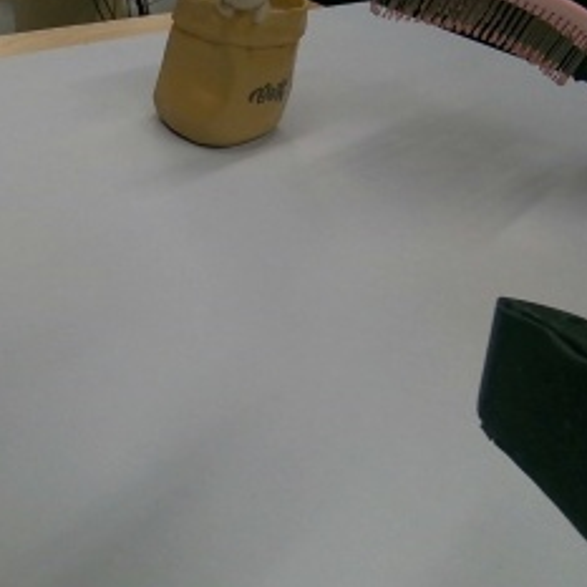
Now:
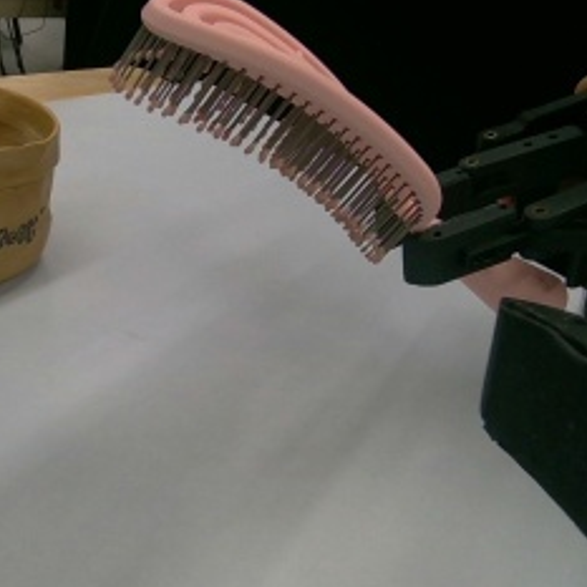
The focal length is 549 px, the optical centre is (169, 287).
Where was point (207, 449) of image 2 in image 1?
[452, 249]
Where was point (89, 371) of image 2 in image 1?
[341, 197]
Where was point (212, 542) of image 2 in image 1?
[474, 302]
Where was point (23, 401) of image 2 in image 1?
[298, 212]
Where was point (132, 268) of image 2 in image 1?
[351, 134]
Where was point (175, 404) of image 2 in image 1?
[416, 220]
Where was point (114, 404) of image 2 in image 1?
[368, 217]
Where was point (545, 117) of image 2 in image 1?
out of view
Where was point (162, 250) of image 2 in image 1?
[373, 123]
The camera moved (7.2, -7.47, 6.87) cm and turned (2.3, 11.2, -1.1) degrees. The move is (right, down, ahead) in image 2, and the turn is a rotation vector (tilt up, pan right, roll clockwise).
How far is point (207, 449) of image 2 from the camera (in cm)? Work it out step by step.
In image 1: (452, 249)
Lens distortion: small
Without the rotation = (452, 249) rotated by (-2.3, -11.2, 1.1) degrees = (327, 277)
Shift in y = 277 - 449 = -172 px
Pixels from centre = 277 - 287 = -10 px
Depth = (focal length * move down - pixels from centre * move ahead) / shift = (549 * (-7.47) - (-10) * 6.87) / (-172) = (-4101.03 - (-68.7)) / (-172) = -4032.33 / (-172) = 23.4 cm
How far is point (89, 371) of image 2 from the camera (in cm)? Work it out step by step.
In image 1: (341, 197)
Lens distortion: small
Without the rotation = (341, 197) rotated by (-2.3, -11.2, 1.1) degrees = (229, 225)
Shift in y = 225 - 371 = -146 px
Pixels from centre = 225 - 287 = -62 px
Depth = (focal length * move down - pixels from centre * move ahead) / shift = (549 * (-7.47) - (-62) * 6.87) / (-146) = (-4101.03 - (-425.94)) / (-146) = -3675.09 / (-146) = 25.2 cm
